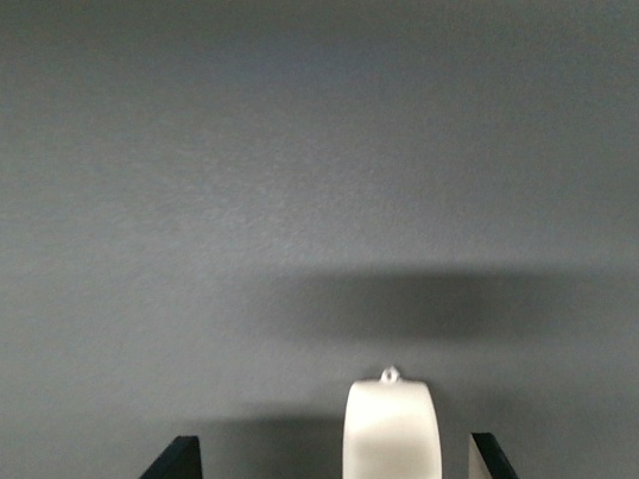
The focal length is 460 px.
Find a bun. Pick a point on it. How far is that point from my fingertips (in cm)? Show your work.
Where the fingertips would meet: at (337, 464), depth: about 16.4 cm
Bun: at (392, 458), depth: about 17.0 cm
Ahead = object depth - fingertip depth = 17.0 - 16.4 = 0.6 cm
Right of the fingertips: about 2.0 cm
Down from the fingertips: about 0.0 cm
Total distance = sqrt(ahead^2 + right^2 + down^2) = sqrt(0.6^2 + 2.0^2 + 0.0^2) = 2.1 cm
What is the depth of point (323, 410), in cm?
19.9
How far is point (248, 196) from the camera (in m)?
0.189
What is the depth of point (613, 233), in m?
0.192
